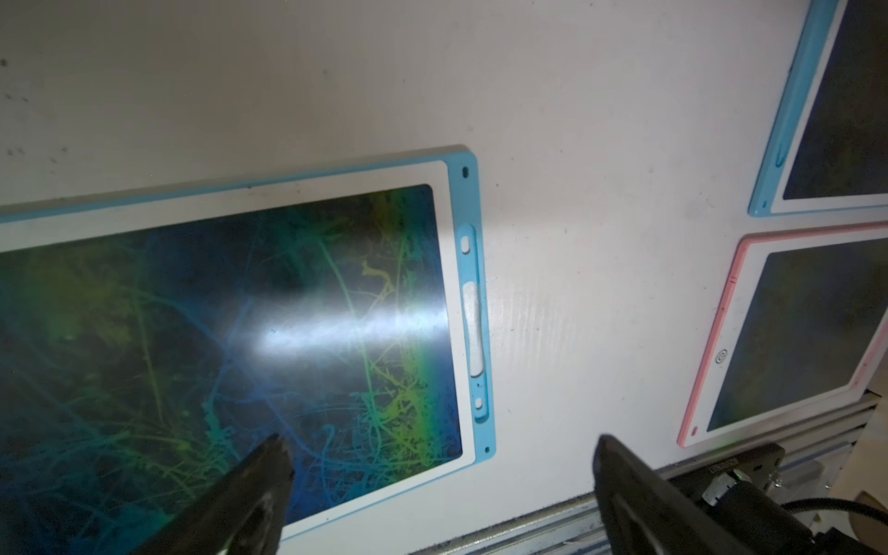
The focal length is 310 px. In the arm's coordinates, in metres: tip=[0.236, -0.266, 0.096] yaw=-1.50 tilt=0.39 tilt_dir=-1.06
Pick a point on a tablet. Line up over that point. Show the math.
Tablet: pixel (797, 343)
Spot straight below the gripper: (390, 332)
Error right in the picture ≈ 0.379 m
Error up in the picture ≈ -0.071 m
Picture right, in the arm's axes = (cos(yaw), sin(yaw)) = (cos(-1.50), sin(-1.50)) = (0.071, -0.997)
Picture up, in the arm's axes = (-sin(yaw), cos(yaw)) = (0.997, 0.071)
Move = error right · picture right + error up · picture up = 0.379 · (0.071, -0.997) + (-0.071) · (0.997, 0.071) = (-0.044, -0.383) m
Target = tip + move = (0.236, -0.266) + (-0.044, -0.383) = (0.192, -0.649) m
Length of the move = √((-0.044)² + (-0.383)²) = 0.386 m
Lined up to begin with (within 0.02 m)? 0.386 ≥ 0.02, so no
